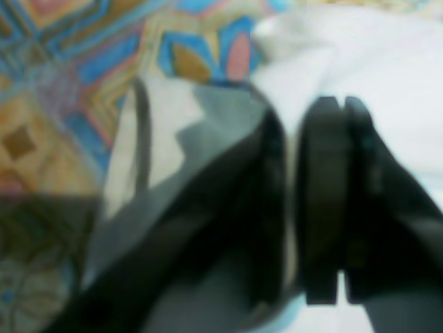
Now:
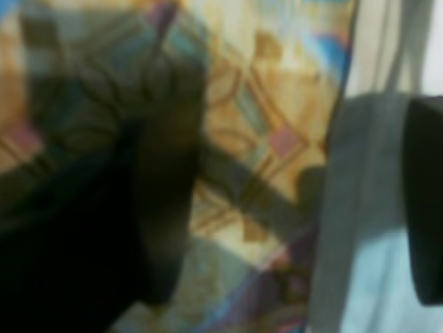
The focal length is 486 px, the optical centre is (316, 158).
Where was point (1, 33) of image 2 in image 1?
out of view
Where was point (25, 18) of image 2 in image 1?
out of view
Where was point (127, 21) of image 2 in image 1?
out of view
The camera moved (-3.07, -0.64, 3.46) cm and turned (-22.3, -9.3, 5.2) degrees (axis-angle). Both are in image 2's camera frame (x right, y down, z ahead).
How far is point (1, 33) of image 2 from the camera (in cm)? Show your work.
Match in image 1: out of view, so can't triangulate
Depth by eye ≈ 11.3 cm
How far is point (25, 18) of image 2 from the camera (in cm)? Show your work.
Match in image 1: out of view, so can't triangulate
Depth by eye ≈ 11.3 cm
